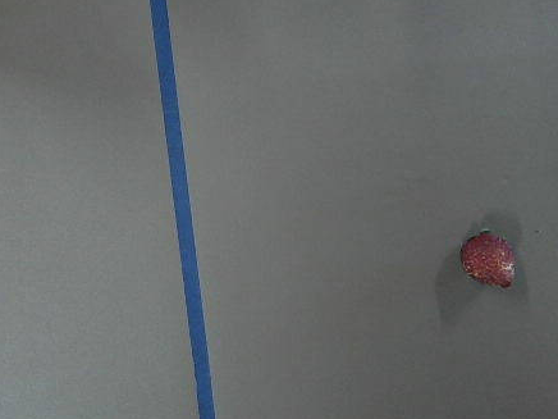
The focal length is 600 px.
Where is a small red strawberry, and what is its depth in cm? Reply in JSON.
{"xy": [486, 255], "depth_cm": 35.2}
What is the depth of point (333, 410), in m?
0.381
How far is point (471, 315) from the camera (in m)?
0.382
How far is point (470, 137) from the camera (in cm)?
37.6
